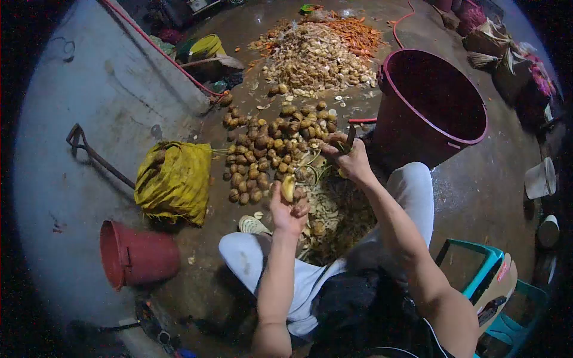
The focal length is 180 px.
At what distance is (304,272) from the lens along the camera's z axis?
0.52 metres

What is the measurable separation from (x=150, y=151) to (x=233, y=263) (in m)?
0.96

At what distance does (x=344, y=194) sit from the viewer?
85.2cm

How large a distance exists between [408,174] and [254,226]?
76.9 cm

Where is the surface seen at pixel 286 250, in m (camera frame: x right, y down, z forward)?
(-0.018, 0.169, 0.399)

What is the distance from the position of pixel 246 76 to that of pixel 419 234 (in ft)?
5.17

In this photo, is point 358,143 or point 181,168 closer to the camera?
point 358,143

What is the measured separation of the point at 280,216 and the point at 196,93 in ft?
4.18

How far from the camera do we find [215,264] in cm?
101.0

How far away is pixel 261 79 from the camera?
1296 mm

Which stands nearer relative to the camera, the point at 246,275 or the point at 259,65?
the point at 246,275

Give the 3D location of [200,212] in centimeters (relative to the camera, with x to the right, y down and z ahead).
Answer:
(-55.6, 20.8, 97.7)

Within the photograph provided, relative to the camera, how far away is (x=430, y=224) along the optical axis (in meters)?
0.38

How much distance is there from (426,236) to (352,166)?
292mm

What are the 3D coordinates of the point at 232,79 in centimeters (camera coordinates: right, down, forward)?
(-53.3, -84.4, 134.9)

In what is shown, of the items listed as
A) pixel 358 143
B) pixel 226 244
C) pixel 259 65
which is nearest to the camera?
pixel 358 143

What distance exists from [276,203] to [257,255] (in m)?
0.17

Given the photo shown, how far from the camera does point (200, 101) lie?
121.5 centimetres

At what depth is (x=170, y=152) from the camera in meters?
0.81

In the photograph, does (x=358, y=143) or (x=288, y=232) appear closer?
(x=358, y=143)

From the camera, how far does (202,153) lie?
1008 millimetres

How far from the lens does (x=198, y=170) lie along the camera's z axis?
0.91 meters

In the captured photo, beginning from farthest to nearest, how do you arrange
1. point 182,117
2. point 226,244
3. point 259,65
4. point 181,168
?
point 259,65
point 182,117
point 181,168
point 226,244
